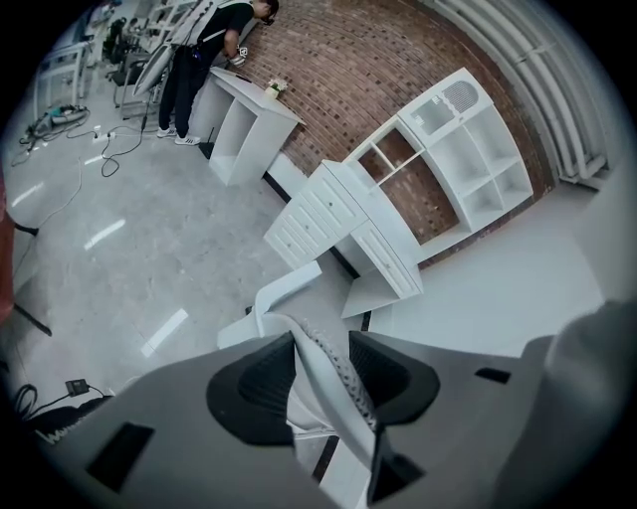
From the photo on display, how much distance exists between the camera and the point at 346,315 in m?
1.267

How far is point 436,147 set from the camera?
0.807m

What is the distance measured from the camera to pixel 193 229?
79.1 cm

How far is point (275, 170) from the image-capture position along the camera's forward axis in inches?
56.03

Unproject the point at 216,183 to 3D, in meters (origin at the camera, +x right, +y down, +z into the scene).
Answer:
(-0.881, -0.629, 1.051)

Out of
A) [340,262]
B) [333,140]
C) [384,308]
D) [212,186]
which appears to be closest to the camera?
[212,186]

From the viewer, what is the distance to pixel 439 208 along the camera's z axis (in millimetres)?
1089

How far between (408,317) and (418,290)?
414 millimetres

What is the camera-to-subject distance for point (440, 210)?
43.06 inches

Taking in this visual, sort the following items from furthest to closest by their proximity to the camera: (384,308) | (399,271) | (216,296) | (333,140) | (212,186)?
1. (384,308)
2. (333,140)
3. (212,186)
4. (399,271)
5. (216,296)

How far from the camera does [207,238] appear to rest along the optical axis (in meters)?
0.838

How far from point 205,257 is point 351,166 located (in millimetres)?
1223

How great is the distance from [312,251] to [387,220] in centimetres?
57.4

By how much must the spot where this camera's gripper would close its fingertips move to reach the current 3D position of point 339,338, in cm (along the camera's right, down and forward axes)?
(15.4, 63.4, 107.2)

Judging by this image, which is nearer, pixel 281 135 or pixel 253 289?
pixel 253 289

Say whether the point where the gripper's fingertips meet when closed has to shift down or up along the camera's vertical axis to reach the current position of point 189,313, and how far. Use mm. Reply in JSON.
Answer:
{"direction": "down", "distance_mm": 233}

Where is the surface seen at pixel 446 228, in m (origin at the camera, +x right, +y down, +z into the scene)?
(1.157, -0.272, 1.141)

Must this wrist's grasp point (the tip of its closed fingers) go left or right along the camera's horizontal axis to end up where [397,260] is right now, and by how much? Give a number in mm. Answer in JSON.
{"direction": "right", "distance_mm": 437}

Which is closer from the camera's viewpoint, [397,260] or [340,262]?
[397,260]

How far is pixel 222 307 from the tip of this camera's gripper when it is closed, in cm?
86.1

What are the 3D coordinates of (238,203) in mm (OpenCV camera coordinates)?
(-686, -454, 1127)

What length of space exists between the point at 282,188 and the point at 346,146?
2.540 ft

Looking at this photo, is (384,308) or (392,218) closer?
(392,218)

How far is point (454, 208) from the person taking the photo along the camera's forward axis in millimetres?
970

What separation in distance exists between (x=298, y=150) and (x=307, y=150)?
9.7cm

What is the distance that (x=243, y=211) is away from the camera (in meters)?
1.128

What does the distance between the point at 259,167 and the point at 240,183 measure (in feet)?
0.767
